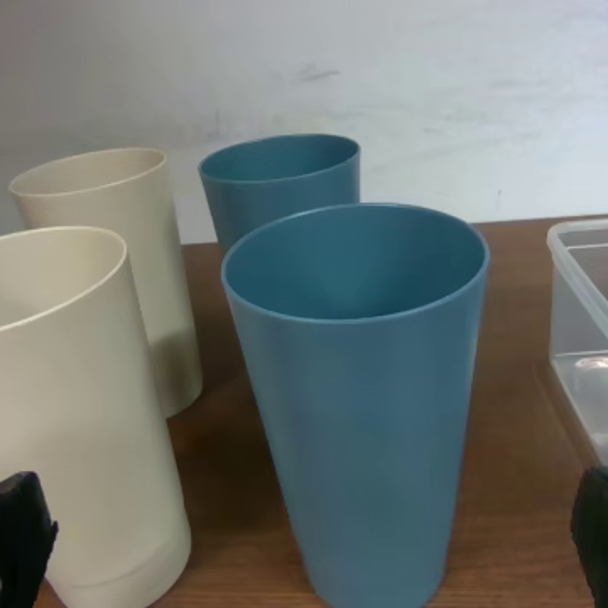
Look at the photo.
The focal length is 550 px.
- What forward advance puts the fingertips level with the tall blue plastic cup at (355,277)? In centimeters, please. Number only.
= 15.1
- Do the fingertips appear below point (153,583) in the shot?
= no
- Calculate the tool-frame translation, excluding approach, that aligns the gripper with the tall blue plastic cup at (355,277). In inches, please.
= right by 0.7 and down by 0.9
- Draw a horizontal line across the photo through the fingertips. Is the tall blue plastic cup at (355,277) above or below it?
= above
